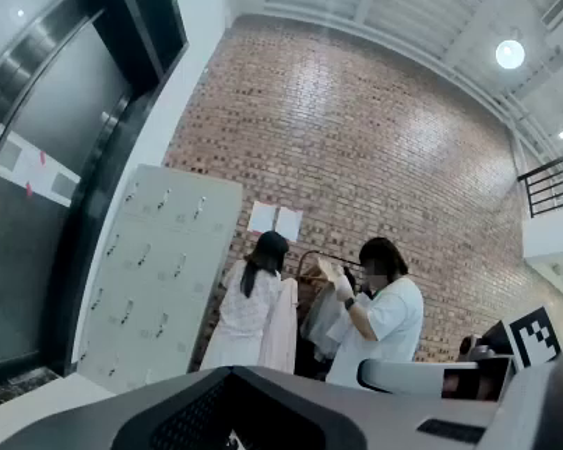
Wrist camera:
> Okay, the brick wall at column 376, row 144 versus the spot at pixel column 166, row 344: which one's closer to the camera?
The spot at pixel column 166, row 344
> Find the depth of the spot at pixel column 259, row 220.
About 1.99 m
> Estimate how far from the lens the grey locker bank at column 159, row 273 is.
About 1.30 m
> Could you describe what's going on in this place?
Two people with dark hair stand by a rack of hanging clothes in a tall room with a brick wall, and one of them holds up a hand near the rack. A bank of pale lockers stands to their left, with a large dark-framed door or glass panel beyond it. Dark and grey parts of the equipment carrying the camera fill the bottom of the view.
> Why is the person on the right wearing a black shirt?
The shirt is actually white.
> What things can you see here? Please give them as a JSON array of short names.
["two people", "clothes rack", "hanging clothes", "lockers", "brick wall", "sheets of paper on the wall", "round ceiling light", "black railing", "black-and-white square marker", "dark-framed door or glass panel"]
